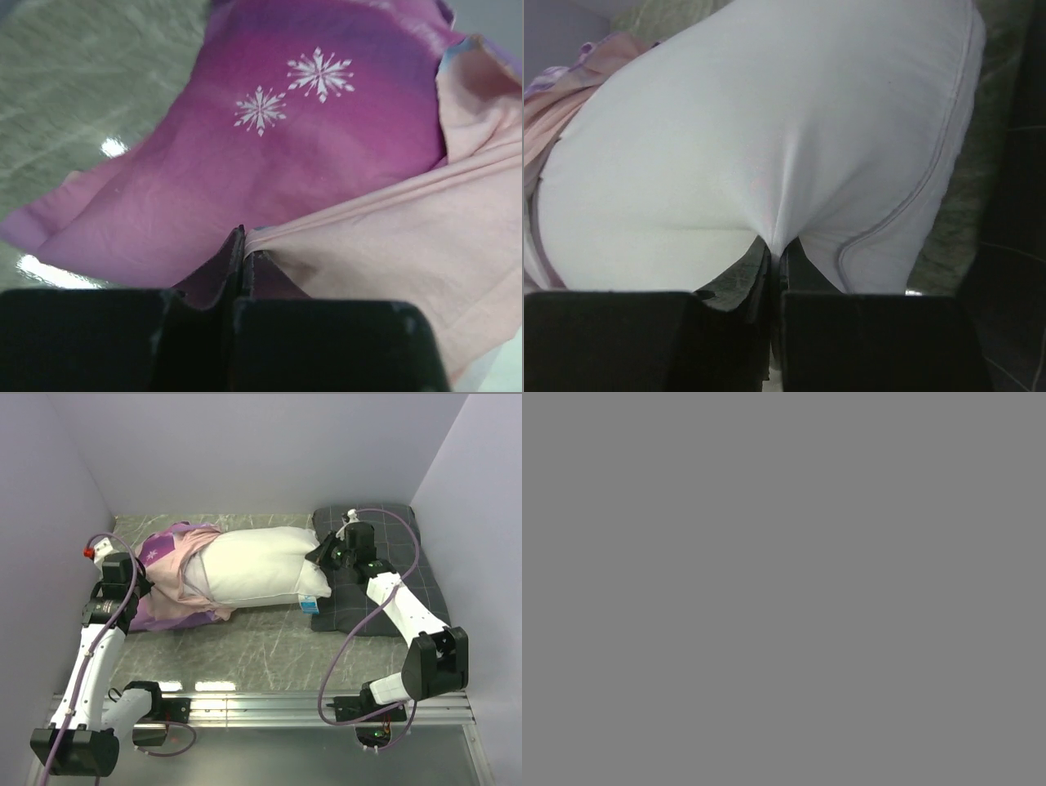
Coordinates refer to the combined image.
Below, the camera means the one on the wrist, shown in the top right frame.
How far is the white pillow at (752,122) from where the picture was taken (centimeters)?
16.4 centimeters
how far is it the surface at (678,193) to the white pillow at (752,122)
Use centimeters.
5.8 centimeters
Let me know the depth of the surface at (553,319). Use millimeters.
33 millimeters
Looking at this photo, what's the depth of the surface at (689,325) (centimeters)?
3.4 centimeters
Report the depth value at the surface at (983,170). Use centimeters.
26.6 centimeters
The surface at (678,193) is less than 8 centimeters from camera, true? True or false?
false
